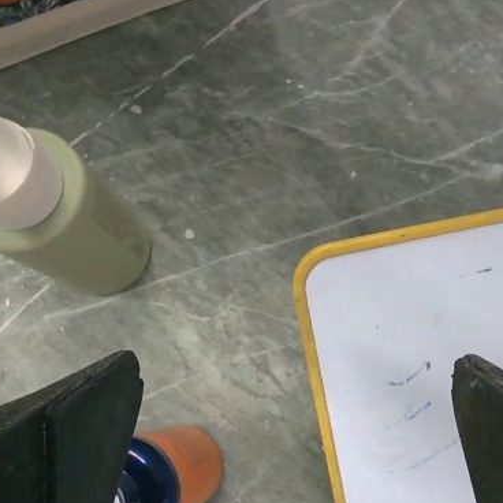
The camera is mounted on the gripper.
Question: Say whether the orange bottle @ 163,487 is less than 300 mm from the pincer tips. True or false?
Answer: True.

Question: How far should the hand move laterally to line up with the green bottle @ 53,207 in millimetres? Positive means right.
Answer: -131

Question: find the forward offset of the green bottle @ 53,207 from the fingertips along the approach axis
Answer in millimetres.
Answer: 126

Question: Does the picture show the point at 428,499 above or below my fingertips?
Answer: Below.

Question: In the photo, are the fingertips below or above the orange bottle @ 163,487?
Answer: Above.

